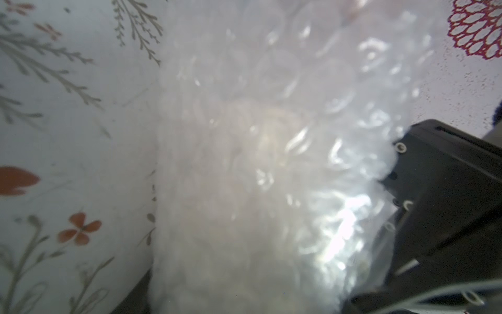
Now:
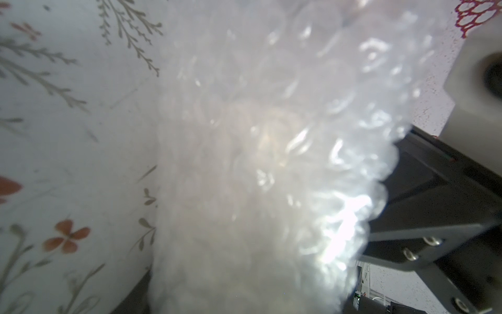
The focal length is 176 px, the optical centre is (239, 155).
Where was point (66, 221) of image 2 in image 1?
[79, 214]
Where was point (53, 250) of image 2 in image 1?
[67, 241]
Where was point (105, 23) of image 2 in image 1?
[120, 25]
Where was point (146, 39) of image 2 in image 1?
[157, 41]
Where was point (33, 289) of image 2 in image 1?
[47, 279]
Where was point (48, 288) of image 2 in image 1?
[61, 279]
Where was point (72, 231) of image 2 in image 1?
[85, 223]
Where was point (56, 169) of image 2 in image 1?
[71, 163]
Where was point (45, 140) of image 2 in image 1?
[62, 135]
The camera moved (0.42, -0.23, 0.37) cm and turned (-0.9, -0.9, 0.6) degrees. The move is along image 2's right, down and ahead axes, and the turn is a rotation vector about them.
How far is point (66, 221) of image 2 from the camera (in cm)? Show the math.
Same point in image 1: (79, 214)
Lens distortion: small
Corrected for the turn = (79, 214) rotated by (0.9, 0.9, -0.6) degrees = (85, 212)
Shift in x = 85 - 66 = 19 px
Pixels from centre = 85 - 239 = -154 px
Depth = (focal length × move right - pixels from centre × move ahead) / shift = (176 × 0.42 - (-154) × 0.37) / 19 = (73.92 - (-56.98)) / 19 = 130.9 / 19 = 6.9 cm
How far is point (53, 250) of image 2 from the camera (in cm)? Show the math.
Same point in image 1: (67, 241)
Lens distortion: small, but non-square pixels can throw off triangulation
Depth ≈ 6.5 cm
